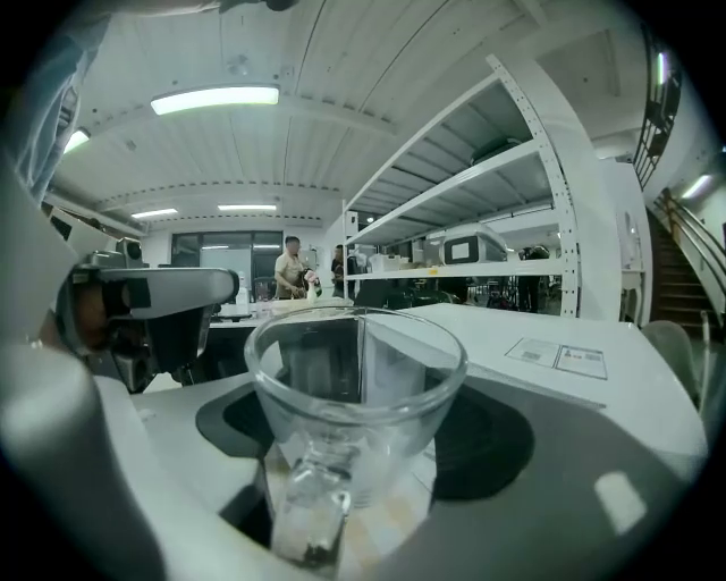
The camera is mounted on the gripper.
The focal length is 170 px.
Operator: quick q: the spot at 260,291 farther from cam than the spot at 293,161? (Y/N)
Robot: Y
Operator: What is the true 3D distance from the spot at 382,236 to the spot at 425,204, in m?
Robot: 0.79 m
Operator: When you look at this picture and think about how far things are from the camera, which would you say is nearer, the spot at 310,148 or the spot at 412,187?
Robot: the spot at 412,187
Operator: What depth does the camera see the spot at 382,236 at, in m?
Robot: 1.75 m
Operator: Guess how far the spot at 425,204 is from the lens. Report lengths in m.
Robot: 0.98 m
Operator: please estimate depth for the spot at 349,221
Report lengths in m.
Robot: 5.20 m
